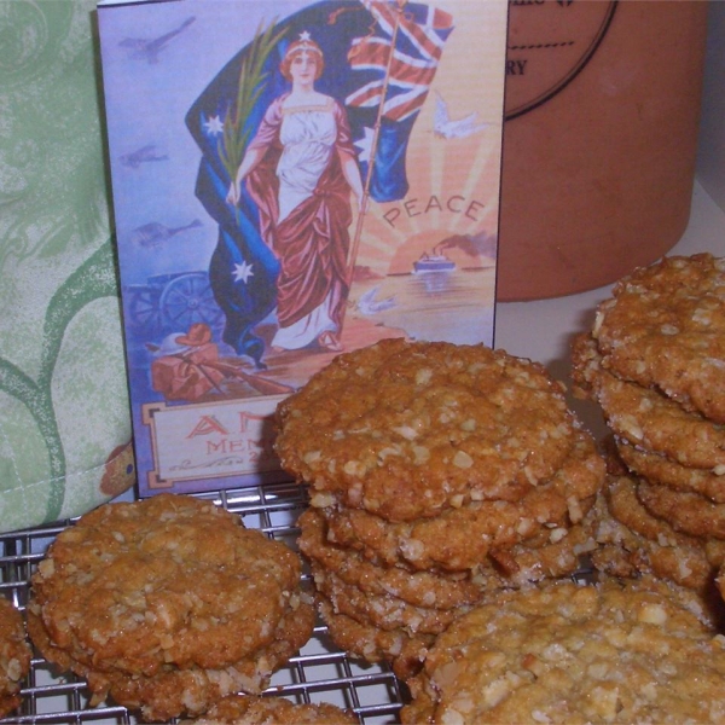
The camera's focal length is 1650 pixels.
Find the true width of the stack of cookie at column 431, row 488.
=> 0.080 m
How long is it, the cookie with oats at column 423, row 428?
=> 0.073 m
